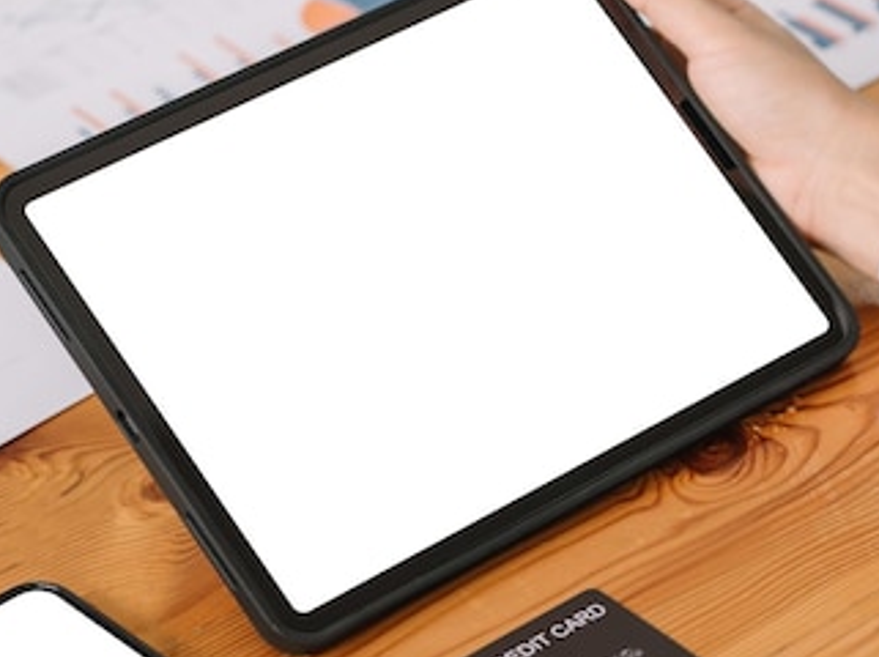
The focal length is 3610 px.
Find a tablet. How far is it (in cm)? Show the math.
Position in the image: (417, 283)
Opposite edges: (80, 357), (770, 209)
Apparent size = sqrt((770 - 80)**2 + (357 - 209)**2) = 706 px
Physical size ~ 24.8 cm
Distance = focal length * physical size / apparent size = 3610 * 24.8 / 706 = 126.8 cm
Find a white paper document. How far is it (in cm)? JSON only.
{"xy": [124, 4], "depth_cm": 154.2}
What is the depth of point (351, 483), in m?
1.23
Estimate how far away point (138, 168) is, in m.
1.25
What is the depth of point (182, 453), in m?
1.22
